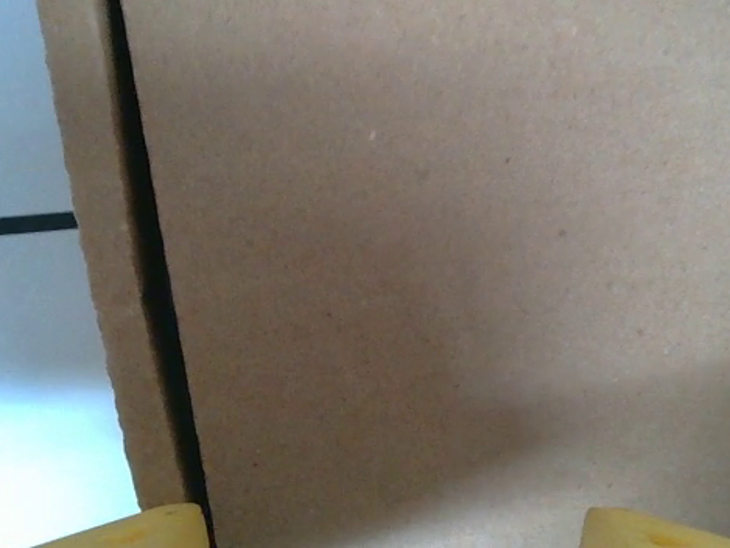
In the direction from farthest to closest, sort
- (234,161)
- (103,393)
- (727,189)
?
(103,393) > (727,189) > (234,161)

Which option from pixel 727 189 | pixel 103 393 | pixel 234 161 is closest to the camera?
pixel 234 161

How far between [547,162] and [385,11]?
0.121 ft

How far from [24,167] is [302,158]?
7.6 centimetres

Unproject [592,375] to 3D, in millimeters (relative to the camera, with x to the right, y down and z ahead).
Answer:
(44, 19, 115)

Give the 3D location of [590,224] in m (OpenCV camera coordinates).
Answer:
(0.041, -0.009, 0.111)

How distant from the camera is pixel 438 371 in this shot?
0.344 feet

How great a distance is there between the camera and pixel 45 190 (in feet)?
0.45

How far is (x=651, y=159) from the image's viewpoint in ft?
0.37

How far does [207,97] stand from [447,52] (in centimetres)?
3.8

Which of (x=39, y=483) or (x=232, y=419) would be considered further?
(x=39, y=483)

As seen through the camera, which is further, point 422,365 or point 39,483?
point 39,483

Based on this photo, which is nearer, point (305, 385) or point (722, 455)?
point (305, 385)

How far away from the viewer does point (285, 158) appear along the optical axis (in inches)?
3.64

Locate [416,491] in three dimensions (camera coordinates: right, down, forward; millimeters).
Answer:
(9, 38, 107)

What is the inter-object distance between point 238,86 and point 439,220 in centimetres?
3.7

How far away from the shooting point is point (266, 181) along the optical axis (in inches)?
3.62

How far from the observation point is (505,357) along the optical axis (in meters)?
0.11

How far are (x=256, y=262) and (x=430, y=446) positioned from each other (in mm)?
44

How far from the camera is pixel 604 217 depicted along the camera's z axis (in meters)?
0.11

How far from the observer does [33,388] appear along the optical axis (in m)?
0.14

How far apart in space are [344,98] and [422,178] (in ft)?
0.06

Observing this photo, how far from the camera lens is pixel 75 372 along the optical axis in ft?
0.46
